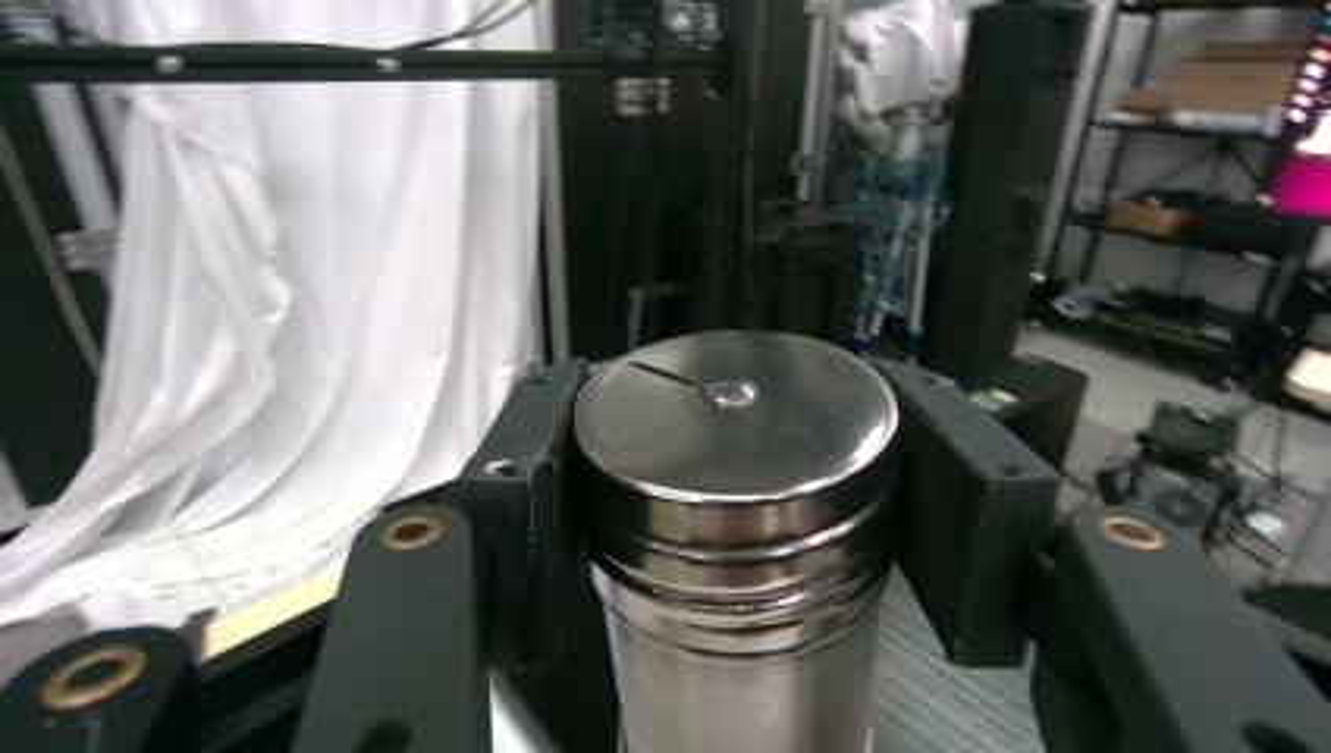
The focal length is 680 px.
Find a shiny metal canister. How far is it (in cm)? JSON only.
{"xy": [739, 519], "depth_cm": 7.0}
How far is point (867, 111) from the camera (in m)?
2.394
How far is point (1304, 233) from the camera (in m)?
2.167
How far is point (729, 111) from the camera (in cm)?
118.8
